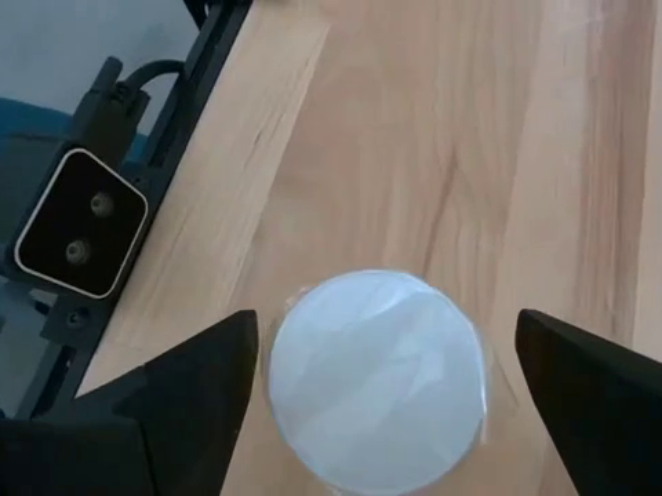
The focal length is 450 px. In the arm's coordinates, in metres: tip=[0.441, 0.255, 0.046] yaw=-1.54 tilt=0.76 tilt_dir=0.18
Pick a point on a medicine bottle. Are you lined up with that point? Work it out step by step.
Medicine bottle: pixel (379, 361)
Spot straight below the gripper: (386, 324)
Error right in the picture ≈ 0.000 m
Error up in the picture ≈ -0.012 m
Picture right, in the arm's axes = (cos(yaw), sin(yaw)) = (cos(-1.54), sin(-1.54)) = (0.031, -1.000)
Picture up, in the arm's axes = (-sin(yaw), cos(yaw)) = (1.000, 0.031)
Move = error right · picture right + error up · picture up = 0.000 · (0.031, -1.000) + (-0.012) · (1.000, 0.031) = (-0.012, 0.000) m
New position = tip + move = (0.441, 0.255) + (-0.012, 0.000) = (0.429, 0.255) m
Distance to move = √((-0.012)² + 0.000²) = 0.012 m
Lined up (within 0.02 m)? 0.012 < 0.02, so yes
